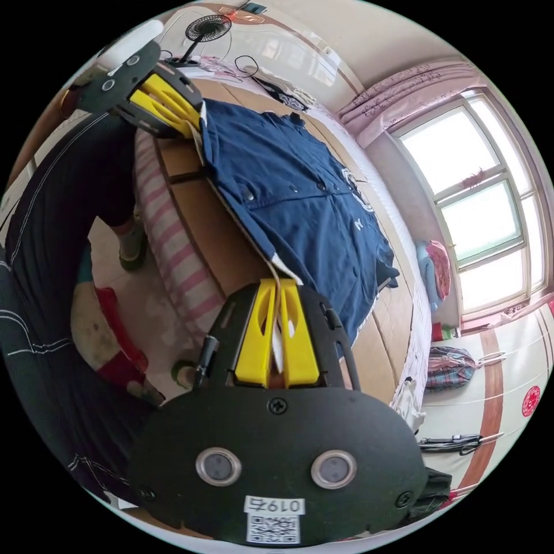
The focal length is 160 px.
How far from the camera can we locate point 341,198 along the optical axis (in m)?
0.43

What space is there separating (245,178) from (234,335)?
0.846ft

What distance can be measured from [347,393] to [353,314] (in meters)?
0.29

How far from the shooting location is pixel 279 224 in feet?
0.84

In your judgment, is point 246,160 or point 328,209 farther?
point 328,209

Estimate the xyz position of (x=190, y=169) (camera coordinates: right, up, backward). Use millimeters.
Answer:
(-136, 171, -193)

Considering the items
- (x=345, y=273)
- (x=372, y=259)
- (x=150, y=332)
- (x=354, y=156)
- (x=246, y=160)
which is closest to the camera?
(x=246, y=160)

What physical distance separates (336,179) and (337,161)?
0.21 meters

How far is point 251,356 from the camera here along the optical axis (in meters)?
0.07

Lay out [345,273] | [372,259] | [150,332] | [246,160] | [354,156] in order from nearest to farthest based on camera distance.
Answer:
[246,160]
[345,273]
[372,259]
[150,332]
[354,156]

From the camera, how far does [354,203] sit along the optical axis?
1.642 ft

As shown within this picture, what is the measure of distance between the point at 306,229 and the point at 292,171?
0.526 feet

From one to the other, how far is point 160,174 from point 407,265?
1.21 m

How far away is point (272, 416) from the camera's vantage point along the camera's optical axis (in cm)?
4.1

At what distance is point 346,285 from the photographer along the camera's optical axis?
0.32 m

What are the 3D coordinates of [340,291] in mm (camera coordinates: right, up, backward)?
(119, -20, -298)

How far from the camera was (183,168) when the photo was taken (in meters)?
0.19

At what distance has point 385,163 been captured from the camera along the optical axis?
151.2 centimetres

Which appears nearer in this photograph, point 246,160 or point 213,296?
point 213,296

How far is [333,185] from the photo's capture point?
1.404 ft

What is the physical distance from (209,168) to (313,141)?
1.818 feet

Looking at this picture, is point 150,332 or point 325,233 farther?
point 150,332

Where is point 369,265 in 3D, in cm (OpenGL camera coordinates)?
(25.9, 4.5, -42.1)
